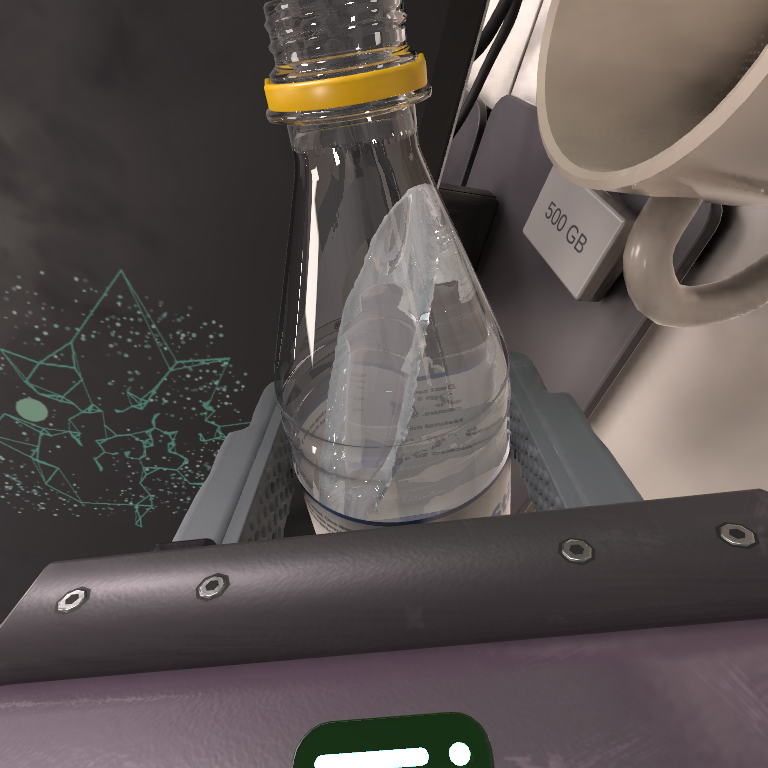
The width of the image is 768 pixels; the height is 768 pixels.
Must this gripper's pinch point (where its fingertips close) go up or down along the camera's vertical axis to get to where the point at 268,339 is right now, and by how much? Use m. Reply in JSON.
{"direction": "up", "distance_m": 0.024}

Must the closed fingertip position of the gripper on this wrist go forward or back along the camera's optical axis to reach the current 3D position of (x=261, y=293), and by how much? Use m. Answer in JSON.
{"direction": "forward", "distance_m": 0.054}

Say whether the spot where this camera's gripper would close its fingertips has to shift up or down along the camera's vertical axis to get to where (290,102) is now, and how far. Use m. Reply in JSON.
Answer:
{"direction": "up", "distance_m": 0.051}

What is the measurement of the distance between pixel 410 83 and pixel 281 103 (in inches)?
0.88

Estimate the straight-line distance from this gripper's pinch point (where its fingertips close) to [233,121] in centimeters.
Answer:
11.1

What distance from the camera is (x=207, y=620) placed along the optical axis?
0.216 ft

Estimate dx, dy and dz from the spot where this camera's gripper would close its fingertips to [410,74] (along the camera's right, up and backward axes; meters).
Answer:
(0.000, 0.056, 0.078)

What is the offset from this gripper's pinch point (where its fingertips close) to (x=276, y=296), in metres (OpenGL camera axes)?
(-0.051, 0.041, -0.056)

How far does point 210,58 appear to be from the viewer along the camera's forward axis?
16.4 cm

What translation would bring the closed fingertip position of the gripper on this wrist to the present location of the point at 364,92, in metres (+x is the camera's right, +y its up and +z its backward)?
(-0.008, 0.051, 0.081)

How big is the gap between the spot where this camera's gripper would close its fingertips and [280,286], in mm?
85

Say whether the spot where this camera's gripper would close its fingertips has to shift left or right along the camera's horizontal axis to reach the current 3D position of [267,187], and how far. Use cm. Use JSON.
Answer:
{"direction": "left", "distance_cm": 4.9}

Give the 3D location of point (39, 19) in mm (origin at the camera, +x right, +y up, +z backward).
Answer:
(-104, 110, -152)

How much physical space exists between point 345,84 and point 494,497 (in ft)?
0.321

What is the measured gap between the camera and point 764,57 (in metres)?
0.082

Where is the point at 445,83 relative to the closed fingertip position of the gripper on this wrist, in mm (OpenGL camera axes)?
(17, 110, -15)

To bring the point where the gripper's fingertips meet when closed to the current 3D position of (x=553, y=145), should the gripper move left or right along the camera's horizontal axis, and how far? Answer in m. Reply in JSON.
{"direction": "right", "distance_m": 0.041}

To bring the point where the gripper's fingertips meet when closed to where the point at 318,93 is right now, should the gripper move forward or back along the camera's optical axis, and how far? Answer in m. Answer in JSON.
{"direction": "back", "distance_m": 0.081}

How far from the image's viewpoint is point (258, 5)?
6.20 inches
